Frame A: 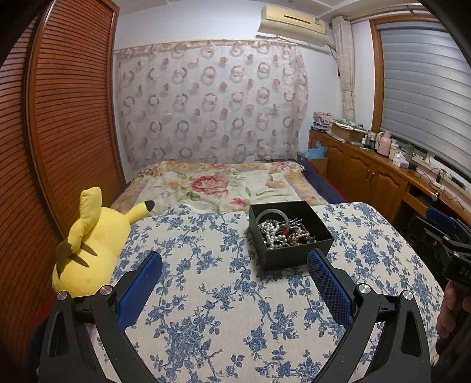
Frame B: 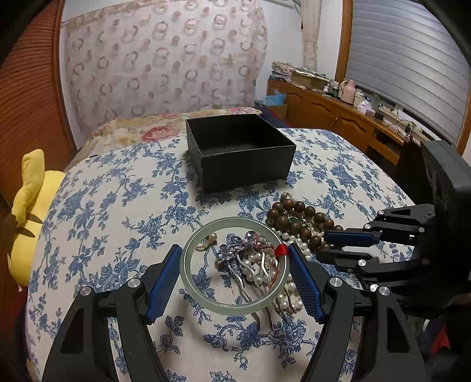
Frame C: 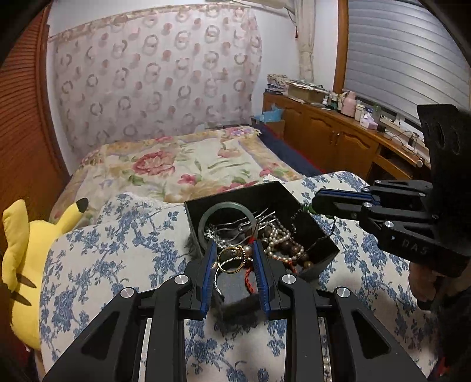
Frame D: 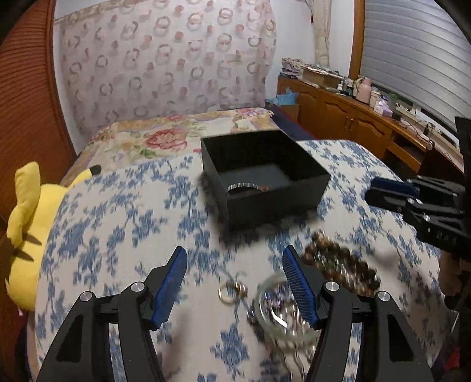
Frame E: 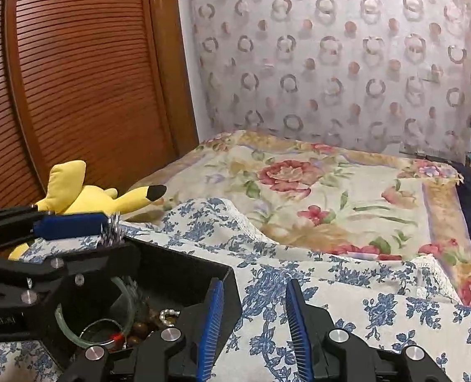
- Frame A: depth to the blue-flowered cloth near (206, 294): 9.9 inches
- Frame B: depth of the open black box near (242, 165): 8.5 inches
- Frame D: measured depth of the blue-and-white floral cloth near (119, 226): 8.1 inches
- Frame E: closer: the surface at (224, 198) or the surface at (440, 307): the surface at (440, 307)
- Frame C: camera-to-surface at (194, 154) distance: 40.8 inches
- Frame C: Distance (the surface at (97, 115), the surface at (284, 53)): 90.1 inches
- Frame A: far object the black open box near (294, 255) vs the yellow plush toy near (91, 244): the yellow plush toy
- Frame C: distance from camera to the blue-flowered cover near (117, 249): 8.1 inches
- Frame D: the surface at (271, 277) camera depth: 6.5 inches
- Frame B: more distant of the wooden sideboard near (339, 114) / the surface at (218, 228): the wooden sideboard near (339, 114)
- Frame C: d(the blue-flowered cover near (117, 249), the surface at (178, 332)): 8.3 inches
